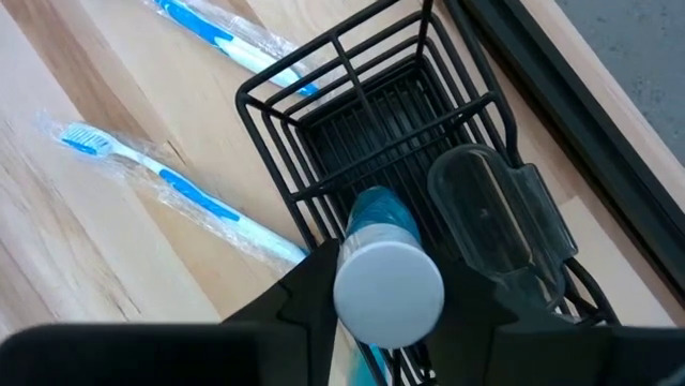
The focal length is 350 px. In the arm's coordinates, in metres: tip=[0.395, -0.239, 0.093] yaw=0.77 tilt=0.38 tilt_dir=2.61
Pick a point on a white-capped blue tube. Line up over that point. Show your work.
White-capped blue tube: at (387, 281)
Where the gripper would land: (376, 252)
Offset right in the picture ≈ 0.002 m
Offset up in the picture ≈ 0.001 m
Picture right, in the arm's axes = (cos(yaw), sin(yaw)) = (cos(0.77), sin(0.77)) = (0.718, 0.696)
Picture up, in the arm's axes = (-sin(yaw), cos(yaw)) = (-0.696, 0.718)
Move = offset right × picture right + offset up × picture up = 0.002 × (0.718, 0.696) + 0.001 × (-0.696, 0.718) = (0.001, 0.002) m
Target = tip + move = (0.395, -0.239) + (0.001, 0.002) = (0.396, -0.237) m
Length of the move = √(0.001² + 0.002²) = 0.002 m
Lined up before the move (within 0.02 m)? 0.002 < 0.02, so yes
